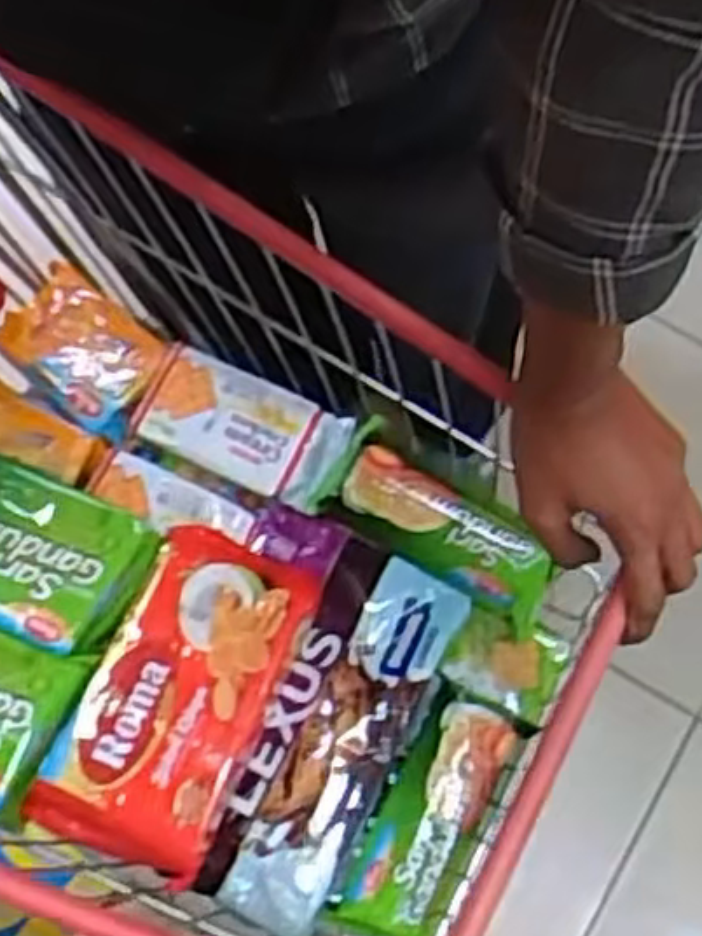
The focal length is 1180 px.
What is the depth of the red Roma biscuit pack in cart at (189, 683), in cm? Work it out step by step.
Endpoints: (244, 546), (104, 854)
Actual size ~ 21.0 cm
Size in the image = sqrt((244 - 104)**2 + (854 - 546)**2) = 338 px
Depth = focal length * actual size / size in the image = 1180 * 21.0 / 338 = 73.3 cm
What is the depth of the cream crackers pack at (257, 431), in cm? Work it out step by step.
Endpoints: (151, 391), (344, 474)
Actual size ~ 14.6 cm
Size in the image = sqrt((344 - 151)**2 + (474 - 391)**2) = 210 px
Depth = focal length * actual size / size in the image = 1180 * 14.6 / 210 = 82.0 cm
